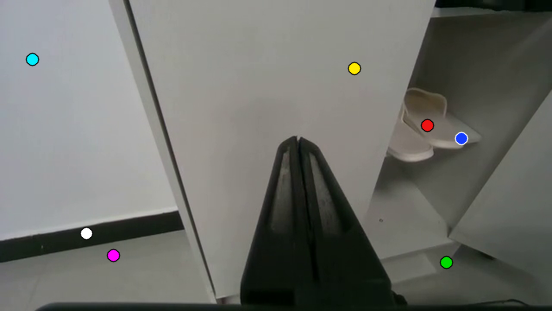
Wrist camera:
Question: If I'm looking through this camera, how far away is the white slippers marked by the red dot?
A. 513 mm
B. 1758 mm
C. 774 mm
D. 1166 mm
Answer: A. 513 mm

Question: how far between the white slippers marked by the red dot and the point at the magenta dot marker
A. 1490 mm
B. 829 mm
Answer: B. 829 mm

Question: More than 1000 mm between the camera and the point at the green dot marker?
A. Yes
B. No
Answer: B. No

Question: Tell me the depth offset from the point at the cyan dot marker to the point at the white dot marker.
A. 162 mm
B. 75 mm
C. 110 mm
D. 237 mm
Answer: D. 237 mm

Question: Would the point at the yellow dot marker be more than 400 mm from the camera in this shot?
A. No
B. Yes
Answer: A. No

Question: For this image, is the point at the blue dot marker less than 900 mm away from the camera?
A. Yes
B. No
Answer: A. Yes

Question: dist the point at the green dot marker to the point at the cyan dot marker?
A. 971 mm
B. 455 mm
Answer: A. 971 mm

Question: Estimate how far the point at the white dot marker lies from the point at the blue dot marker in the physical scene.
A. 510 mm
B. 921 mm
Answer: B. 921 mm

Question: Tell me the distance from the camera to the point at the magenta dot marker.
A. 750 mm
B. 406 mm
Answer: A. 750 mm

